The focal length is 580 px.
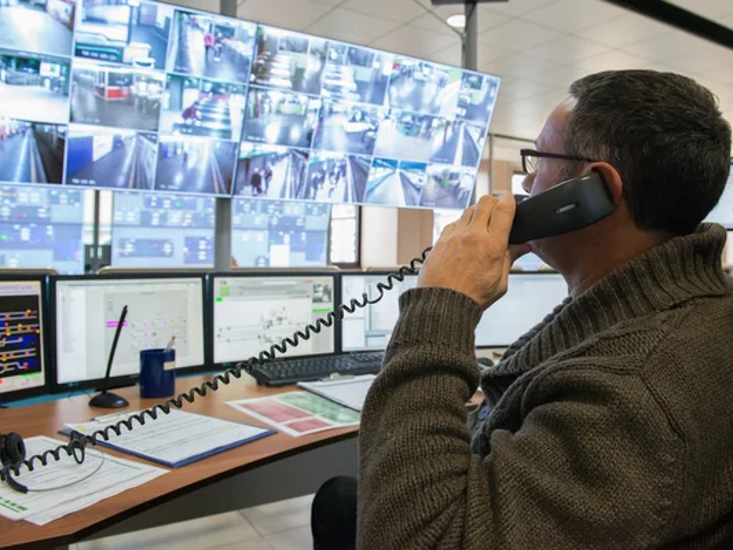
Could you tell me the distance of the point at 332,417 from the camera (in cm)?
146

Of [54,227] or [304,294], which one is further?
[54,227]

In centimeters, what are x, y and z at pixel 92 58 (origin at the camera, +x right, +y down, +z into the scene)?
(-101, -80, 216)

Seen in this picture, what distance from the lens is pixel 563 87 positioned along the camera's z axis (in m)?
5.75

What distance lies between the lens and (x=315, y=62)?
8.55 ft

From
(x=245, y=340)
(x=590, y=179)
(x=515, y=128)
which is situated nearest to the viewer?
(x=590, y=179)

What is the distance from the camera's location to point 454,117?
3.05 metres

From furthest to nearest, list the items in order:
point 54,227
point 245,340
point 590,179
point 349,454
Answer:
point 54,227
point 349,454
point 245,340
point 590,179

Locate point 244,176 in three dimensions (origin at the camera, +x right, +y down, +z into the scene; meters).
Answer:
(-0.53, -0.42, 2.51)

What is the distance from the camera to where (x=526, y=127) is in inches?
284

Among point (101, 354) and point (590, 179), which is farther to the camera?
point (101, 354)

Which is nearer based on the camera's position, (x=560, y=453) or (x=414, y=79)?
(x=560, y=453)

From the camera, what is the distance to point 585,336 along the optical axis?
0.84m

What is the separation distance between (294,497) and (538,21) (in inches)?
142

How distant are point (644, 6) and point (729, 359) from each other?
363 cm

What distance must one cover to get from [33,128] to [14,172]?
17cm

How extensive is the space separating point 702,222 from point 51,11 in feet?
7.16

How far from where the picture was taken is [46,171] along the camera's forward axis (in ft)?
7.03

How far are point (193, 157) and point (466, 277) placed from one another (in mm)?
1848

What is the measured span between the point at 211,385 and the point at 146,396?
17.0 inches

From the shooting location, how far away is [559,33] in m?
4.39

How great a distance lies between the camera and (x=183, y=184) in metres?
2.39

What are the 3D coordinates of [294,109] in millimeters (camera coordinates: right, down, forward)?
(-320, -742, 2606)
